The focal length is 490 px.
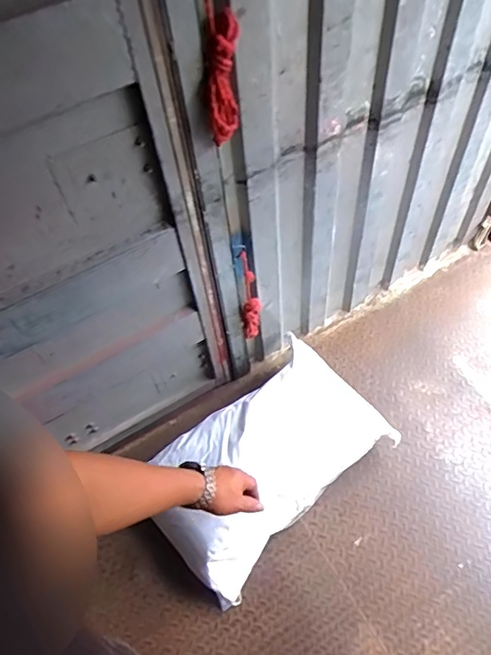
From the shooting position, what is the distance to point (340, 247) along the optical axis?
146.6 centimetres

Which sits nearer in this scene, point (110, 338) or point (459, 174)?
point (110, 338)

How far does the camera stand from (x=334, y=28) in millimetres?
880

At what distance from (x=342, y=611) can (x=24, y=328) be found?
3.508ft

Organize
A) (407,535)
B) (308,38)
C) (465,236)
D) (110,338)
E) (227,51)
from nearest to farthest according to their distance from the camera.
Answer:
1. (227,51)
2. (308,38)
3. (110,338)
4. (407,535)
5. (465,236)

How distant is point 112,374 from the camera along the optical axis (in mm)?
1306

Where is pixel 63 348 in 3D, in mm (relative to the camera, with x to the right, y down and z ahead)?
(-428, 50, 1149)

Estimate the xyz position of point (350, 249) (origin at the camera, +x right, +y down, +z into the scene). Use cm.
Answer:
(31.8, -23.7, 148.8)

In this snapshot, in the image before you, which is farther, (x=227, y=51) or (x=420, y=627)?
(x=420, y=627)

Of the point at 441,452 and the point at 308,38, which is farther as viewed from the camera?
the point at 441,452

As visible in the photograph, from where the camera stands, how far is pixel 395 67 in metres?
1.035

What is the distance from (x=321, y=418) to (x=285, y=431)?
10.9 centimetres

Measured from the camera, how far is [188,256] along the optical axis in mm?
1121

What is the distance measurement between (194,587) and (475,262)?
146.2 cm

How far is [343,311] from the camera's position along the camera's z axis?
174.2 cm

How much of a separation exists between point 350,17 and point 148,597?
1432 millimetres

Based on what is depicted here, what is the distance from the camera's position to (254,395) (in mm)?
1425

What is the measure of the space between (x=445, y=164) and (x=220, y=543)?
1.210m

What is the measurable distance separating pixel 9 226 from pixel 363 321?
4.056 ft

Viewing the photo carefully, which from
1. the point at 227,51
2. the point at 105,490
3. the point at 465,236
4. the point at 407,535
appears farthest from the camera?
the point at 465,236

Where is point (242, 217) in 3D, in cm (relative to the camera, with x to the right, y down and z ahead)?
(-0.8, -25.7, 114.5)

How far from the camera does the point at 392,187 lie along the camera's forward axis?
1350mm

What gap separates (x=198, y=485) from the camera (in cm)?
65.7
